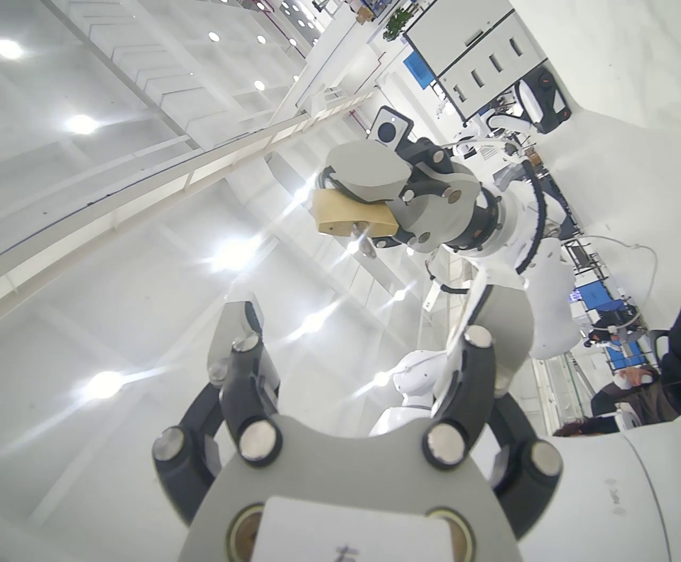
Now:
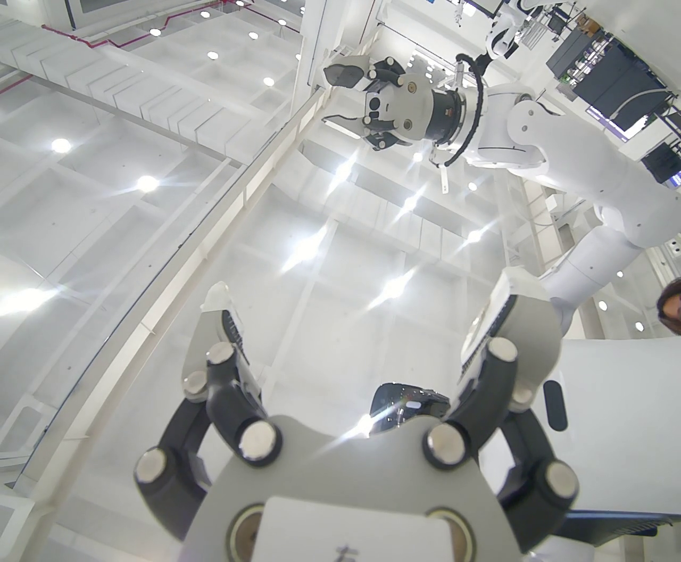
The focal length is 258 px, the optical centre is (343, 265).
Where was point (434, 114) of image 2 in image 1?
moved
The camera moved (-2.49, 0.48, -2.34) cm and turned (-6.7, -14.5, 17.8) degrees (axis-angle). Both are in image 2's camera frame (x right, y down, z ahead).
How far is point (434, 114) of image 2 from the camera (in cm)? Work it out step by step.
Match in image 1: it moved, so can't triangulate
Estimated depth ~ 30.0 cm
